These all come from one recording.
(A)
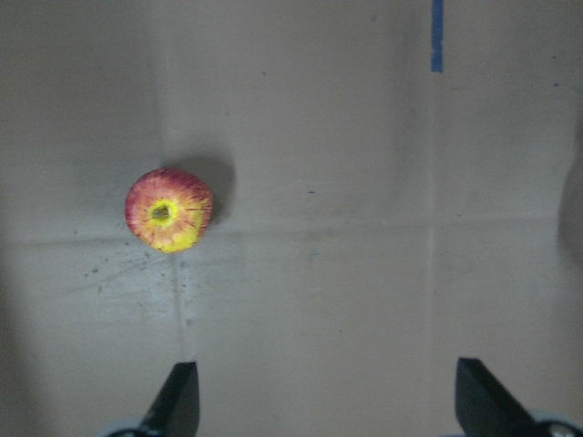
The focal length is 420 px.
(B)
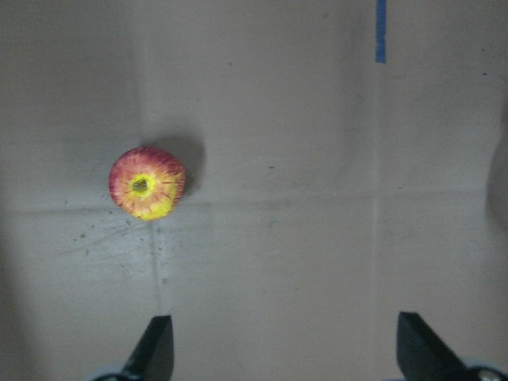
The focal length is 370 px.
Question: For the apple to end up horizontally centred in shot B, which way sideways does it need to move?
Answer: right

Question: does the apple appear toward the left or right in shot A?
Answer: left

